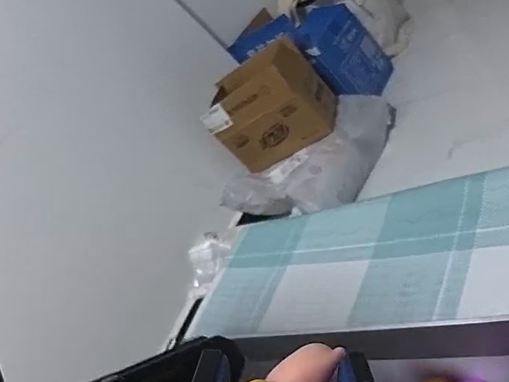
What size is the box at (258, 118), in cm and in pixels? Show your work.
Actual span: about 28.5 cm
Opposite edges: (225, 145), (316, 73)
Span in pixels = sqrt((316 - 225)^2 + (145 - 73)^2) = 116 px
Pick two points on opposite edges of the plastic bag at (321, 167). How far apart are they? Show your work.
Actual span: about 41.6 cm
Opposite edges: (260, 215), (391, 114)
Span in pixels = sqrt((391 - 260)^2 + (215 - 114)^2) = 165 px
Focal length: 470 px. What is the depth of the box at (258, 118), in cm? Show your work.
Distance from the camera = focal length * actual span / span in pixels = 470 * 28.5 / 116 = 115.5 cm
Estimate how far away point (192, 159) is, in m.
1.18
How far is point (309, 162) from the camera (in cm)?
105.5
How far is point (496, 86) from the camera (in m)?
0.98
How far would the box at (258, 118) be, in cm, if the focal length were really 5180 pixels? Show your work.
Distance from the camera = focal length * actual span / span in pixels = 5180 * 28.5 / 116 = 1272.7 cm
